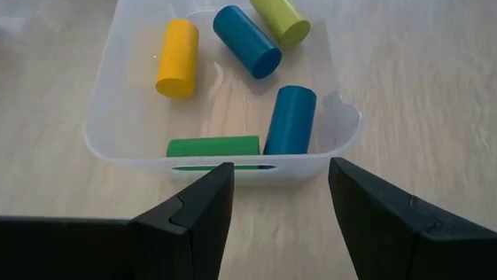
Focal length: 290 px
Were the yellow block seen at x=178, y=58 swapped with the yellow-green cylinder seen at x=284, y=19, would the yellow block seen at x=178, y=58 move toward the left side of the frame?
no
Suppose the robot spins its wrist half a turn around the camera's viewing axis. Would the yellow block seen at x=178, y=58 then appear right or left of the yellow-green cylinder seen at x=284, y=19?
right
